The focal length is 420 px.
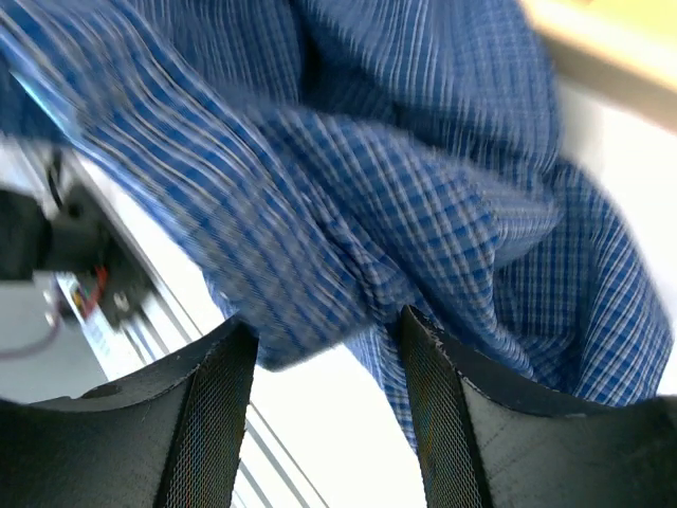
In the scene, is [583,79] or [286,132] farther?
[583,79]

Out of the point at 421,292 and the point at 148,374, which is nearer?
the point at 148,374

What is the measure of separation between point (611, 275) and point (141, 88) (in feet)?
0.71

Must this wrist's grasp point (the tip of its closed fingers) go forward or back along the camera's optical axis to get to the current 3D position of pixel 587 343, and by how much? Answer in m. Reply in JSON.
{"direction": "forward", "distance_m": 0.052}

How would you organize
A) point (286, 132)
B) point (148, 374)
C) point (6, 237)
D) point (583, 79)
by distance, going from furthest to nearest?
point (6, 237)
point (583, 79)
point (286, 132)
point (148, 374)

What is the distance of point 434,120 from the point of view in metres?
0.22

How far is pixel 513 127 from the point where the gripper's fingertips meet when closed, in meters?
0.14

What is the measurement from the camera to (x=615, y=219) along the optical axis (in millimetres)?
210

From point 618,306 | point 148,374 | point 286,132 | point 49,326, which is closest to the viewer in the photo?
point 148,374

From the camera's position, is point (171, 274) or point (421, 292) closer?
point (421, 292)

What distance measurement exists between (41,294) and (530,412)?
24.33 inches

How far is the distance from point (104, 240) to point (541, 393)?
480 mm

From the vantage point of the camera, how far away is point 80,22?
0.10 metres

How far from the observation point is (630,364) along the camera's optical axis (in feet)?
0.62

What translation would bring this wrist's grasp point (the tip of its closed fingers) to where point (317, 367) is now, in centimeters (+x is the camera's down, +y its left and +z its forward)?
(6.5, 1.2, 17.3)

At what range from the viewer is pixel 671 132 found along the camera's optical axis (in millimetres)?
227

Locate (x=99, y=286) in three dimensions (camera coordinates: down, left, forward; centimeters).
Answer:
(3.1, 26.1, 45.0)

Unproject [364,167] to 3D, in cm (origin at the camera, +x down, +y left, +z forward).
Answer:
(-2.9, -0.8, 13.5)

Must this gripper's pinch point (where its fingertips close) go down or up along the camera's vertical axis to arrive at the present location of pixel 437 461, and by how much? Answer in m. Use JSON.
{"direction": "down", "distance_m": 0.029}

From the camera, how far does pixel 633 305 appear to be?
19.7 centimetres

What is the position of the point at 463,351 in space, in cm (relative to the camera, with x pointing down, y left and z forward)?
(2.3, -3.1, 10.2)

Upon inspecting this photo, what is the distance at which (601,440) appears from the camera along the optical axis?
4.3 cm

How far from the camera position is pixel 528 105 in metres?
0.21

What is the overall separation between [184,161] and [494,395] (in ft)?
0.29

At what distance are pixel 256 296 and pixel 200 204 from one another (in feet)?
0.09

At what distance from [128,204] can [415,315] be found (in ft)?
1.38

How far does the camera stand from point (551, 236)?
0.744 feet
